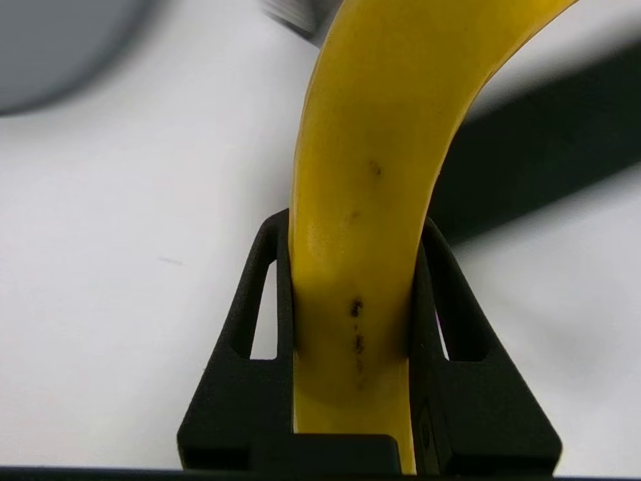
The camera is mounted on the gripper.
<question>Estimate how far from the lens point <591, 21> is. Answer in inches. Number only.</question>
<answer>11</answer>
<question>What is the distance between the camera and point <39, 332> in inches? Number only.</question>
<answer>10</answer>
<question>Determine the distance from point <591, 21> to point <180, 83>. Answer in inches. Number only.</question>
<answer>10</answer>
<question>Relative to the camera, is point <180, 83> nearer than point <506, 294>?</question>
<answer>No.</answer>
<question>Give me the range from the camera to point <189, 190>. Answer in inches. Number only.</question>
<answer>11</answer>
